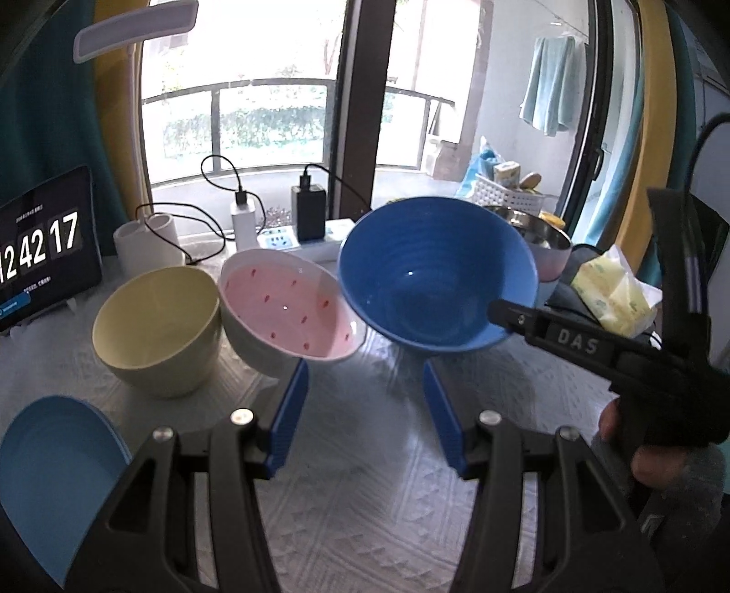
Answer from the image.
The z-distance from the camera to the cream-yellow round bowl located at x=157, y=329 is 210 mm.
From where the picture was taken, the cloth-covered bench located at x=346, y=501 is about 142 mm away.
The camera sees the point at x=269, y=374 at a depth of 190 mm.
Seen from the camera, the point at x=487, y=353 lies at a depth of 255 mm.
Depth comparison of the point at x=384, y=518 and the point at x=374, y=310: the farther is the point at x=374, y=310.
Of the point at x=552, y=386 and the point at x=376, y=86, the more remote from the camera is the point at x=376, y=86.
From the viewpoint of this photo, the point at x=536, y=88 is 1139 mm away.
